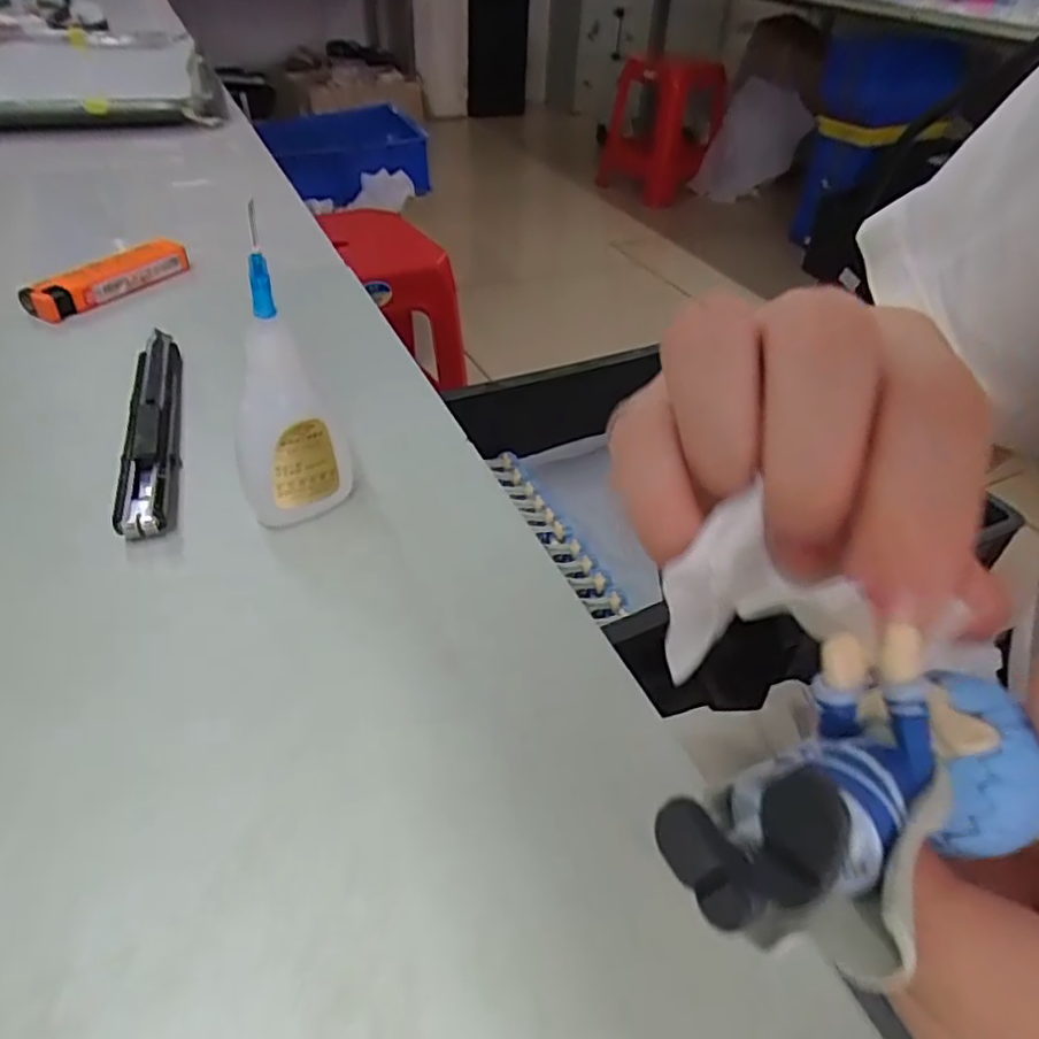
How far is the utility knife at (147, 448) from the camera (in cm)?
27.2
